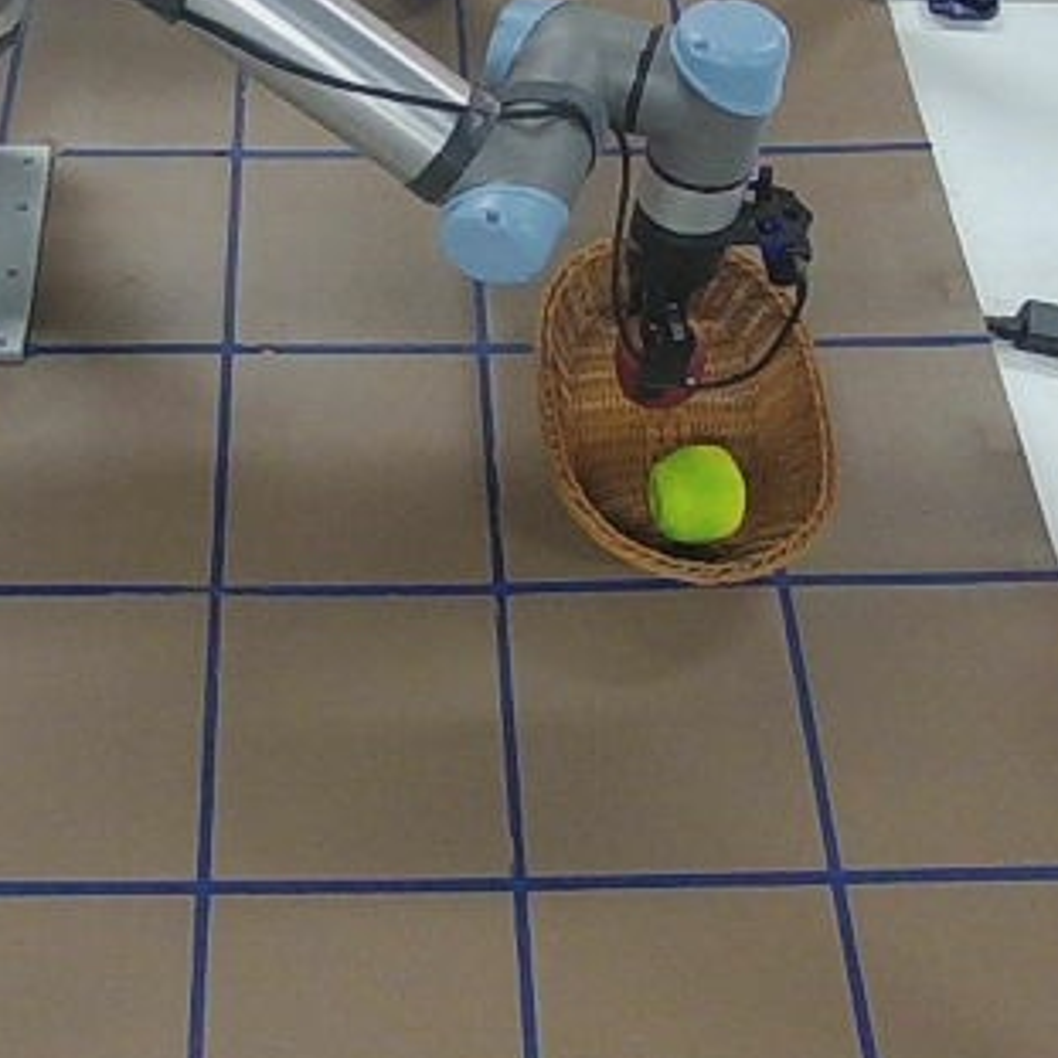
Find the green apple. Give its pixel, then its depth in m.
(699, 491), 1.005 m
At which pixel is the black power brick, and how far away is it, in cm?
(1039, 324), 126.4 cm
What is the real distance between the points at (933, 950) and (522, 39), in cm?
72.1
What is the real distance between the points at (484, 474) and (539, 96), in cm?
39.4
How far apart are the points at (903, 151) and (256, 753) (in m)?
0.895
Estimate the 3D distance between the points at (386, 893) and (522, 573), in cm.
28.3
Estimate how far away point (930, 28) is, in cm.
149.4
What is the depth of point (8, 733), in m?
1.007
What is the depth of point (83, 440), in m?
1.137
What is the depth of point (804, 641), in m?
1.036
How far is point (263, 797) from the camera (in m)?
0.981
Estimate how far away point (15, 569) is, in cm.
107.7
